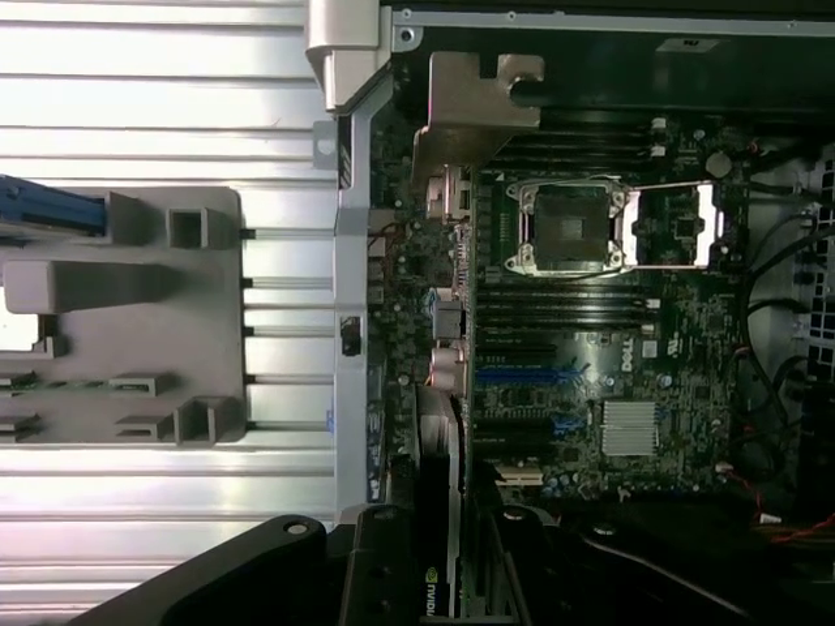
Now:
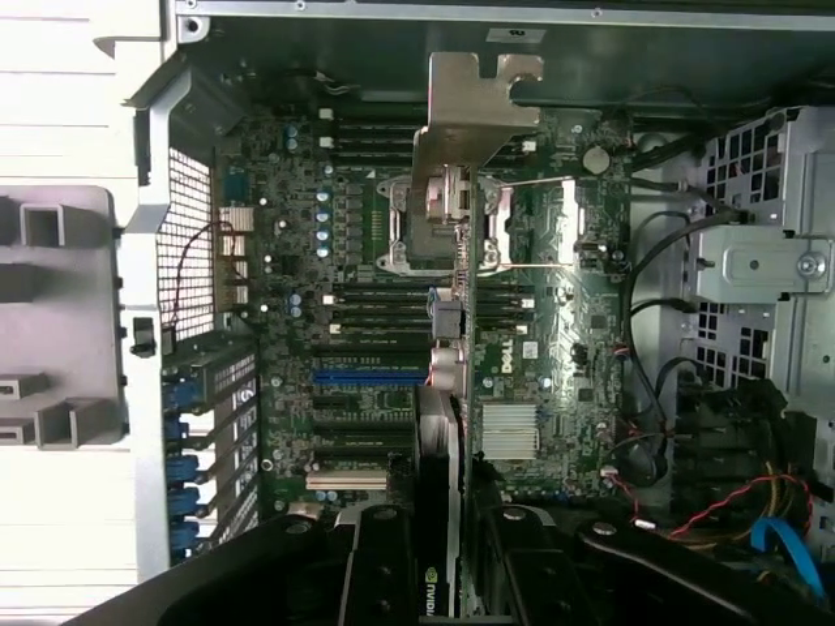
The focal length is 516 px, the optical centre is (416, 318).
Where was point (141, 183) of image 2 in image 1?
[341, 186]
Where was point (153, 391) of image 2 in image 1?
[360, 389]
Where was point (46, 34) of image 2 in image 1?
[180, 40]
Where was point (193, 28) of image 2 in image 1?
[406, 37]
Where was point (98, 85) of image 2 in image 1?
[228, 89]
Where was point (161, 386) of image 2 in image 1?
[366, 384]
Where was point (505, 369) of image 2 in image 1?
[625, 368]
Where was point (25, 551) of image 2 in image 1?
[147, 545]
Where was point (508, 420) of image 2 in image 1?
[627, 417]
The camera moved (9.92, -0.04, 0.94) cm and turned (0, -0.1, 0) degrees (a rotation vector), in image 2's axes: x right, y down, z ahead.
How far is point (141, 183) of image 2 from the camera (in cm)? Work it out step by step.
Same point in image 1: (341, 186)
Lens distortion: small
With the camera's turn undone = (341, 186) rotated by (0, 0.1, 0) degrees = (342, 186)
Parallax in x = 342 - 141 = 201 px
Pixels from centre = 342 - 416 = -74 px
Depth = (focal length · move right - pixels from centre · move ahead) / parallax = (516 · 9.92 - (-74) · 0.94) / 201 = (5118.72 - (-69.56)) / 201 = 5188.28 / 201 = 25.8 cm
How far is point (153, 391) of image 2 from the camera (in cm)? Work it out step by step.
Same point in image 1: (360, 389)
Lens distortion: small
With the camera's turn undone = (360, 389) rotated by (0, 0.1, 0) degrees = (361, 389)
Parallax in x = 361 - 153 = 208 px
Pixels from centre = 361 - 416 = -55 px
Depth = (focal length · move right - pixels from centre · move ahead) / parallax = (516 · 9.92 - (-55) · 0.94) / 208 = (5118.72 - (-51.7)) / 208 = 5170.42 / 208 = 24.9 cm
